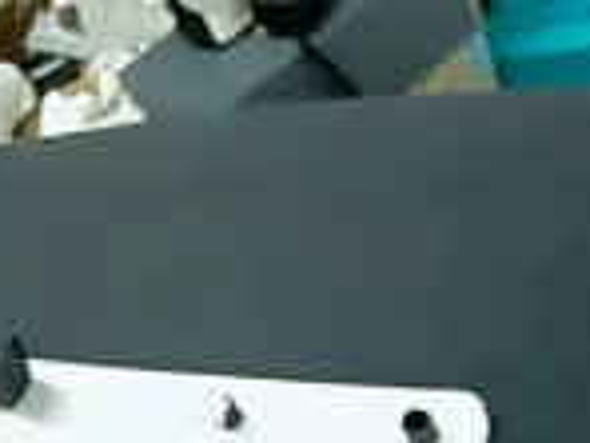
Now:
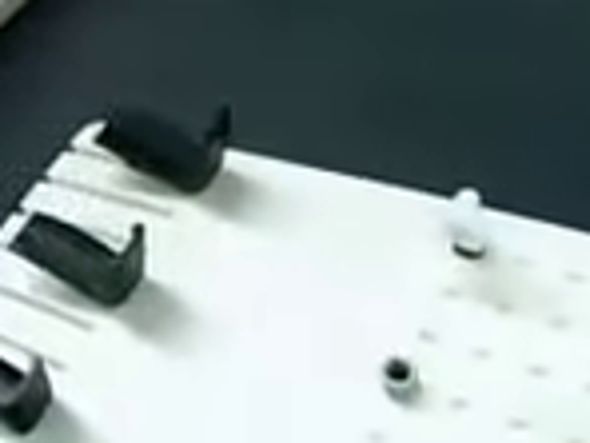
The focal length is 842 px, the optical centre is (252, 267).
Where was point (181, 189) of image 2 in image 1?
[1, 405]
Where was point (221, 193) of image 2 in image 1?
[33, 402]
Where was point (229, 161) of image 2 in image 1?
[37, 373]
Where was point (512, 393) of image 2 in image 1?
out of view
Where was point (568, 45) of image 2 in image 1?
[326, 194]
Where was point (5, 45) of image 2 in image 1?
out of view
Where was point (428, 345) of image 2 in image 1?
out of view
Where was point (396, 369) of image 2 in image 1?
out of view
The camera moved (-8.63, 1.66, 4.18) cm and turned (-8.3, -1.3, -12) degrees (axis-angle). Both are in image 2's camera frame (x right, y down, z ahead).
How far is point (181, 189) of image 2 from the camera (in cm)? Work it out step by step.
Match in image 1: (1, 405)
Lens distortion: too large to triangulate
Depth by eye ≈ 35.2 cm
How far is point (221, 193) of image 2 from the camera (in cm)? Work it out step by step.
Match in image 1: (33, 402)
Lens distortion: too large to triangulate
Depth by eye ≈ 34.4 cm
